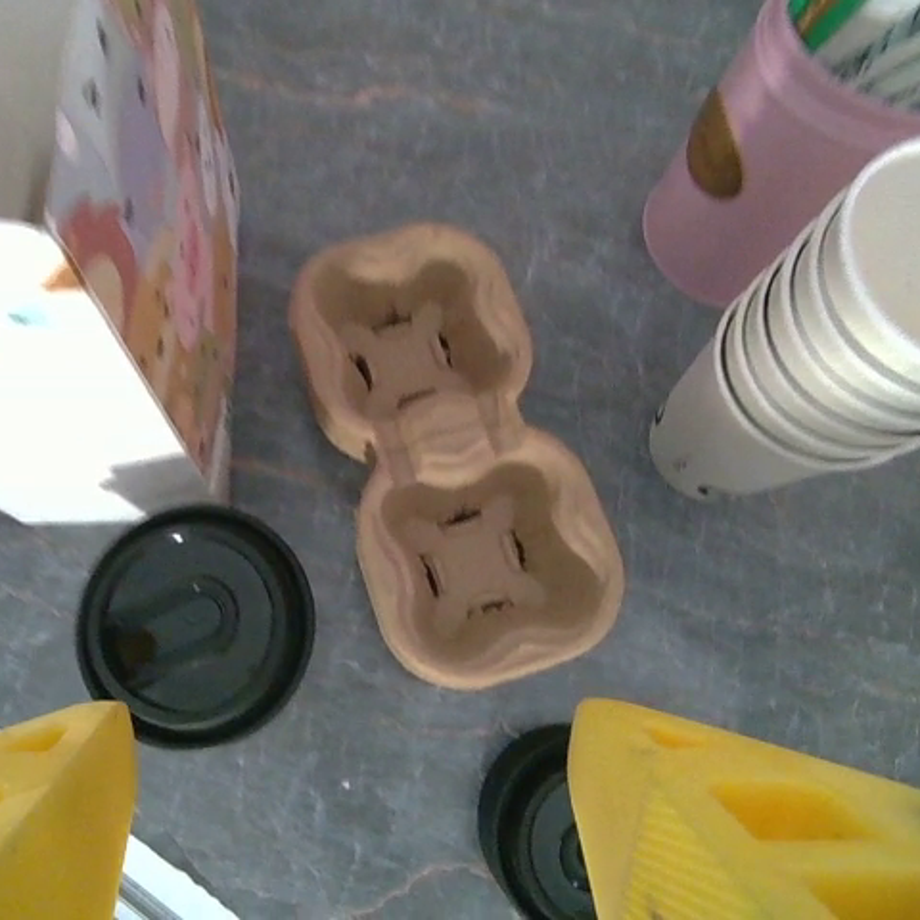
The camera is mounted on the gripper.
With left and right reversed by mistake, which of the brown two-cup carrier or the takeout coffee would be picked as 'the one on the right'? The takeout coffee
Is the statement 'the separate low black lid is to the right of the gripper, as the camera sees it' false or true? True
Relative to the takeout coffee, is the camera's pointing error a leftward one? No
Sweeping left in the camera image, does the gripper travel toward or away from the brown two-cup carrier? Away from
